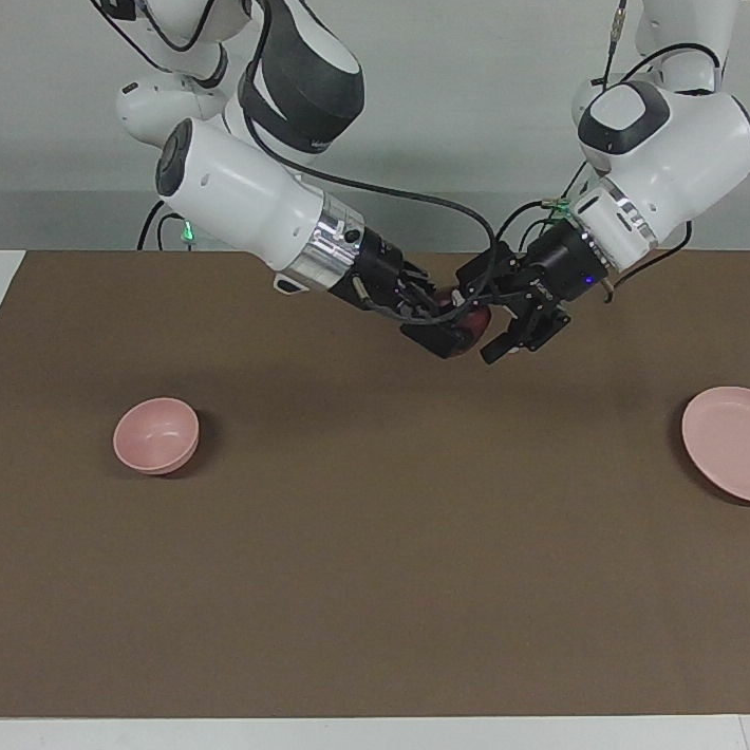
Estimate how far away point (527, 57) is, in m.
1.605
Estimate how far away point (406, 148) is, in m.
1.812
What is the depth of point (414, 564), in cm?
88.3
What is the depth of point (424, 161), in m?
1.843
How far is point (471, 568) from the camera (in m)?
0.881
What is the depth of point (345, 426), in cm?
101.4
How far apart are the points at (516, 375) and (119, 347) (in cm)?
66.9
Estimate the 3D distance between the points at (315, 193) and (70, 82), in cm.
140.2
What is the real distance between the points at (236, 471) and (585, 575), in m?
0.518
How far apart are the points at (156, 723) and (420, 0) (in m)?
1.497
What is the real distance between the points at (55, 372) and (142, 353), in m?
0.138
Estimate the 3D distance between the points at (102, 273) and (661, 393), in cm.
100.9
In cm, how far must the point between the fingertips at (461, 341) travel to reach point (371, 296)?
12.6
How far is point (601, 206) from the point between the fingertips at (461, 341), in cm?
20.8
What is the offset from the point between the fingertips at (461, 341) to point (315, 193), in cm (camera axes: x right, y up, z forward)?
-14.3, 12.8, -11.9
